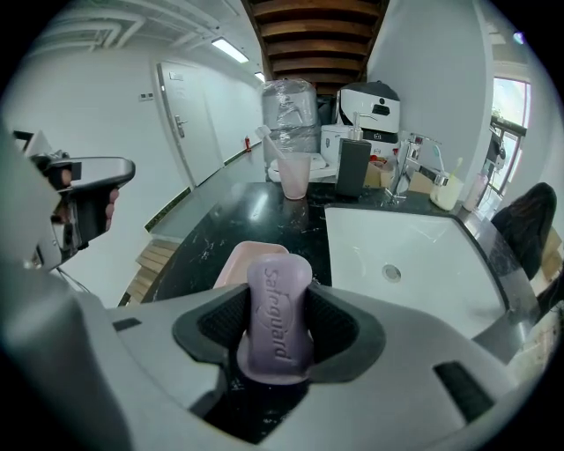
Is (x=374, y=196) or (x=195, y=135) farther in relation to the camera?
(x=195, y=135)

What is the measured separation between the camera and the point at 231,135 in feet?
8.816

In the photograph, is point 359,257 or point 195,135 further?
point 195,135

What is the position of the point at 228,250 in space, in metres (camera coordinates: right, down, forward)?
(-0.090, 0.052, 0.214)

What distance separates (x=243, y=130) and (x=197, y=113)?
1.764 m

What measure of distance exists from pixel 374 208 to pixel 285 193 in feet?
0.713

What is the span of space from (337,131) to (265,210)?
2.711ft

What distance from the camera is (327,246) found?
0.204 metres

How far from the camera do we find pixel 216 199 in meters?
1.592

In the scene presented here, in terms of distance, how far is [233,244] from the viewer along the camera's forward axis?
0.733ft

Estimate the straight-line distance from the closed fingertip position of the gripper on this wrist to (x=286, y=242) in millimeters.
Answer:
113

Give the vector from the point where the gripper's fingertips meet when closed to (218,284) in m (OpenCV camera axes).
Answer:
(-0.075, 0.030, 0.045)

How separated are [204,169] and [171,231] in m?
1.328

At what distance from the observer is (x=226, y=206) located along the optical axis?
0.319m

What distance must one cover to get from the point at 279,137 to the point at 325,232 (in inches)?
45.60

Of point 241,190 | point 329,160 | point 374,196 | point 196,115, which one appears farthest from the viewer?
point 196,115

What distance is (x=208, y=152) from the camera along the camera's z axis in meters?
2.082

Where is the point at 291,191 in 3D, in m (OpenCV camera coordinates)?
(0.023, -0.068, 0.306)

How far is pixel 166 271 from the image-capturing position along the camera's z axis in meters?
0.181

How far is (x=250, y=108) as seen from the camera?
335.5 centimetres

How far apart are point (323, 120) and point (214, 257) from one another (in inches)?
76.58

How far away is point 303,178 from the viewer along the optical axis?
0.279 metres

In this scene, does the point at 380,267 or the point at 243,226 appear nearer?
the point at 380,267

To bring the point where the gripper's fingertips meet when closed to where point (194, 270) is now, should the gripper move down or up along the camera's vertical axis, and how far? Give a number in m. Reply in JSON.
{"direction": "down", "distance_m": 0.029}

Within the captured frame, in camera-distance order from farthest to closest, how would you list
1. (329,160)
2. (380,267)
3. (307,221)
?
1. (329,160)
2. (307,221)
3. (380,267)

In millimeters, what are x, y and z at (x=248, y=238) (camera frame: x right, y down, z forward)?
(-58, 32, 232)

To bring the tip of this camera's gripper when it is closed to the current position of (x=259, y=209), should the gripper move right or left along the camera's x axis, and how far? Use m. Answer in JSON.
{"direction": "left", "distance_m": 0.043}
